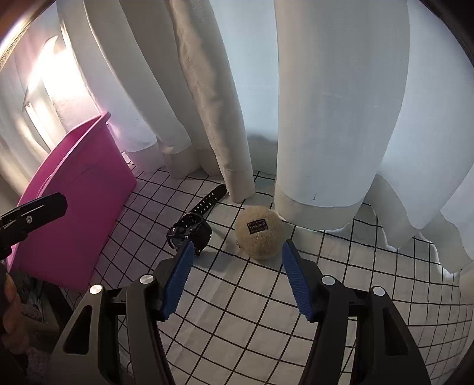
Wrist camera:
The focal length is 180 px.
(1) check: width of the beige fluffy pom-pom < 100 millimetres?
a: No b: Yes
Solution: b
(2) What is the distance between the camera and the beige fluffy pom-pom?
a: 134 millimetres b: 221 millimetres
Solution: b
